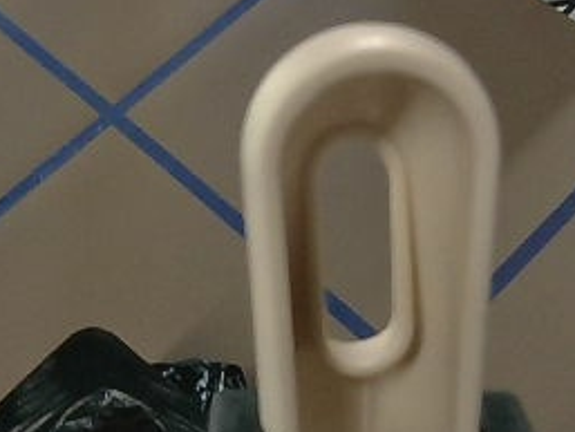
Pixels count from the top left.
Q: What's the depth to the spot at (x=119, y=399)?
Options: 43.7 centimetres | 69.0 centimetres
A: 43.7 centimetres
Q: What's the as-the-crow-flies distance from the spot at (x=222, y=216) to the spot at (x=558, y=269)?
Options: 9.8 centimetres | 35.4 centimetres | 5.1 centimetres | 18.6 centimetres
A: 18.6 centimetres
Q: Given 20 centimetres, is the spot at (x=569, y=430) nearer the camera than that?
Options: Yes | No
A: No
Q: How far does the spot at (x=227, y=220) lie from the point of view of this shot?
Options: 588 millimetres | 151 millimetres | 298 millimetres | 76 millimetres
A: 588 millimetres
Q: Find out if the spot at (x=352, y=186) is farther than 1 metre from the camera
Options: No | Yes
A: No
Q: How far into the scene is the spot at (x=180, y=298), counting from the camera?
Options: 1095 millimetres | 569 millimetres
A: 569 millimetres
